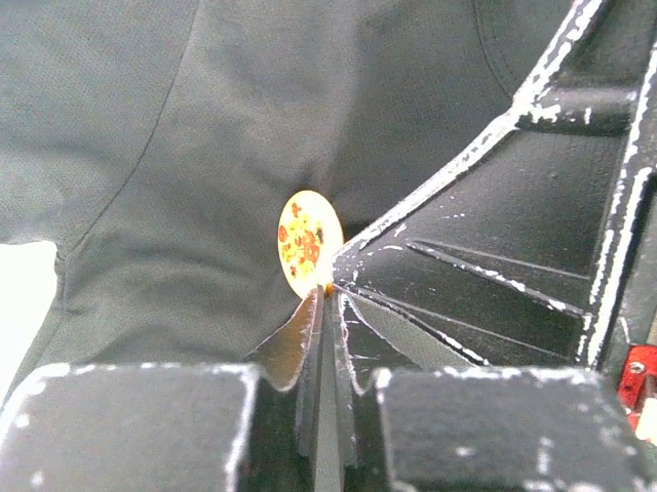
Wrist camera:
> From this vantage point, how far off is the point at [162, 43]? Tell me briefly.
Approximately 16.5 centimetres.
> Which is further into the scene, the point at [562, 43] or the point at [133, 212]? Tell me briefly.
The point at [133, 212] is further away.
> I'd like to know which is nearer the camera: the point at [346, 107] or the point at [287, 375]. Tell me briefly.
The point at [287, 375], by the look of it.
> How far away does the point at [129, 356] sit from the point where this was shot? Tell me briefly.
17.9 centimetres.
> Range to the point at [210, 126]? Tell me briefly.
16.6 centimetres, roughly.
